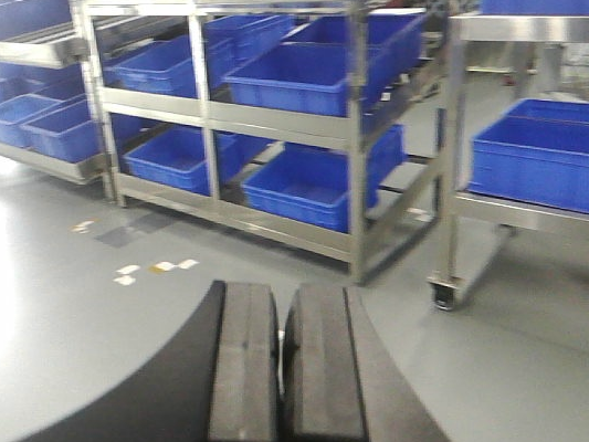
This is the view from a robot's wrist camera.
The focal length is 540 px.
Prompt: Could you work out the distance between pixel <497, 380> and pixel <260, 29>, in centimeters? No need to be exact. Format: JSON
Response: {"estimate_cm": 168}

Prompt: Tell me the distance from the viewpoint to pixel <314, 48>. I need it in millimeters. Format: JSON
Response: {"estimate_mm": 1936}

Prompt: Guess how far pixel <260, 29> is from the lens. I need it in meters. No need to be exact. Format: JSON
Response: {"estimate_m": 2.36}

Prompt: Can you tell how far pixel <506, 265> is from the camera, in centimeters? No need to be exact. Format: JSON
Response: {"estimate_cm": 192}

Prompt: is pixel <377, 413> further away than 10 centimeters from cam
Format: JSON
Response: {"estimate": false}

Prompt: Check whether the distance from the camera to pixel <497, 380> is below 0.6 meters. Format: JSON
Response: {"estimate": false}

